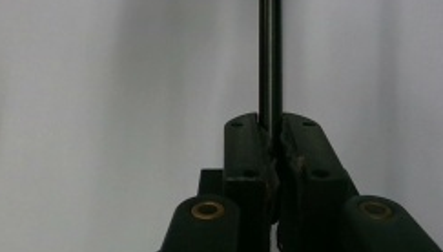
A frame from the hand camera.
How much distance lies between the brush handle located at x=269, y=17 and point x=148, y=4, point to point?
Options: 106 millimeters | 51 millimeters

106 millimeters

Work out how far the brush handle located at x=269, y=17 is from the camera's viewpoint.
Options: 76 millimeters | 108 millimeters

108 millimeters

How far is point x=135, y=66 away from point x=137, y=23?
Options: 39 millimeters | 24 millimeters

24 millimeters

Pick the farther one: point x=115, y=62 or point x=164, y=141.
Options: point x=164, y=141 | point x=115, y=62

point x=115, y=62

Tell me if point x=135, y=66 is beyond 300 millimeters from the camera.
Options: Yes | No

No

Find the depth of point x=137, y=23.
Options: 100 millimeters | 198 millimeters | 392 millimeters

198 millimeters

